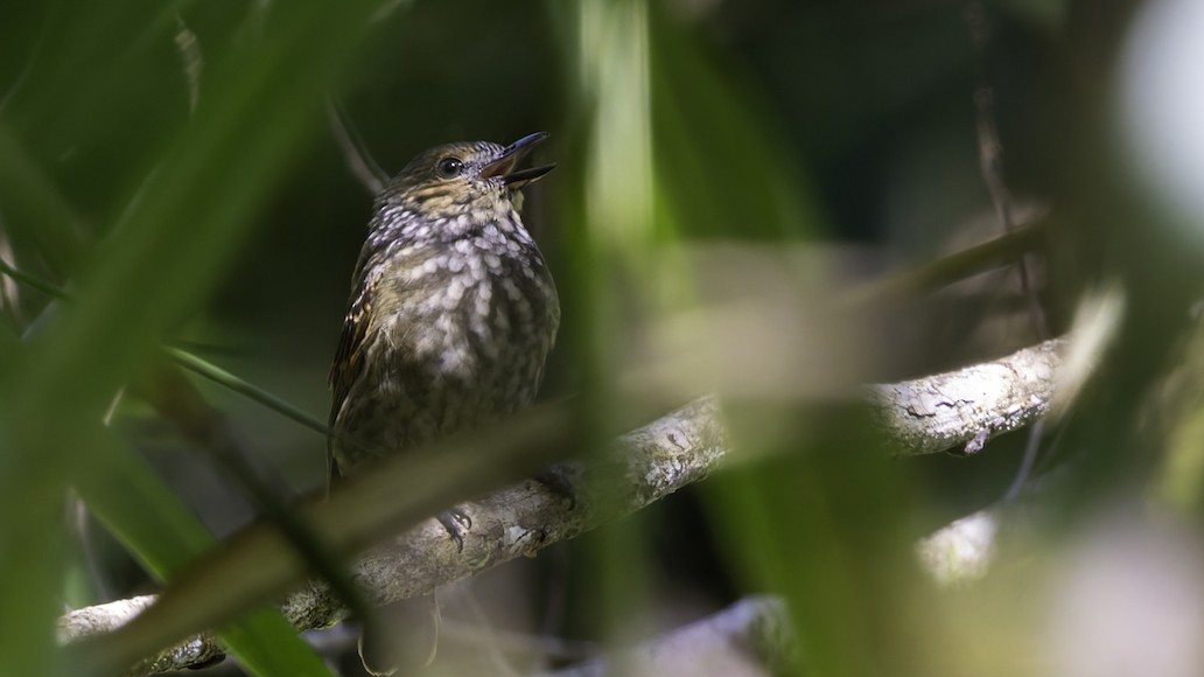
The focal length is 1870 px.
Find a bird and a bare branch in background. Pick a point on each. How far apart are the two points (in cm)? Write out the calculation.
Bird: pixel (436, 334), depth ≈ 51.0 cm
Bare branch in background: pixel (642, 487), depth ≈ 44.2 cm
Difference across the image ≈ 6.9 cm
Depth difference = 51.0 - 44.2 = 6.8 cm
Distance = sqrt(difference across the image^2 + depth difference^2) = sqrt(6.9^2 + 6.8^2) = 9.7 cm
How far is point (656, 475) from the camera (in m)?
0.448
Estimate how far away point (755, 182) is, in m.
0.351
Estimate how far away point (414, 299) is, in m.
0.506
